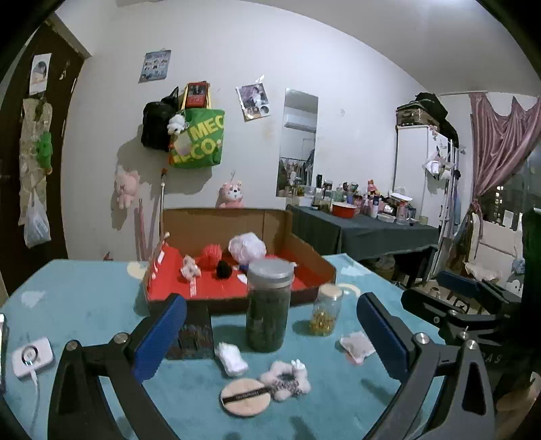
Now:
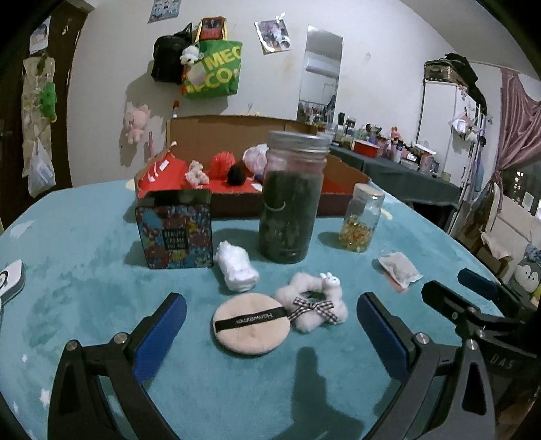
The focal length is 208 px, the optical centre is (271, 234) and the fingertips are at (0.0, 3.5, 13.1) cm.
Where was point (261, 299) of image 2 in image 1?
[251, 382]
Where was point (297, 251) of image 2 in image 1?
[274, 344]
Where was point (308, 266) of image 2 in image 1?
[283, 355]
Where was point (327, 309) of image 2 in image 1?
[295, 386]
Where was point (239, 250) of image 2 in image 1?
[233, 348]
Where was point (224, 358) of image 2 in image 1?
[230, 419]
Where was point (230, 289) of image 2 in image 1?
[229, 375]
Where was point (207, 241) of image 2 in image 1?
[210, 344]
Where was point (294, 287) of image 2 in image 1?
[272, 372]
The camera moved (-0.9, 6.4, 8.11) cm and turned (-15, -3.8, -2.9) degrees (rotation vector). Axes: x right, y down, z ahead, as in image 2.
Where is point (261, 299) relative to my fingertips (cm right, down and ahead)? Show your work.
In image 1: (251, 382)
Lens distortion: too large to triangulate
Depth ≈ 15.4 cm
Right of the camera ≈ -0.7 cm
Down from the camera ≈ 5.0 cm
Offset = (right, down, depth) - fingertips = (-0.7, 5.0, 15.4) - (0.0, 3.5, 13.1) = (-0.7, 1.5, 2.3) cm
Between the fingers? no
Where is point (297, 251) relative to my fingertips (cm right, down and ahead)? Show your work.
In image 1: (274, 344)
Lens distortion: too large to triangulate
Depth ≈ 20.8 cm
Right of the camera = (x - centre x) · depth / focal length = (297 - 271) · 20.8 / 208 = 2.6 cm
Down from the camera = (y - centre y) · depth / focal length = (251 - 234) · 20.8 / 208 = 1.7 cm
Offset = (right, down, depth) - fingertips = (2.6, 1.7, 20.8) - (0.0, 3.5, 13.1) = (2.6, -1.8, 7.7) cm
Between the fingers? no
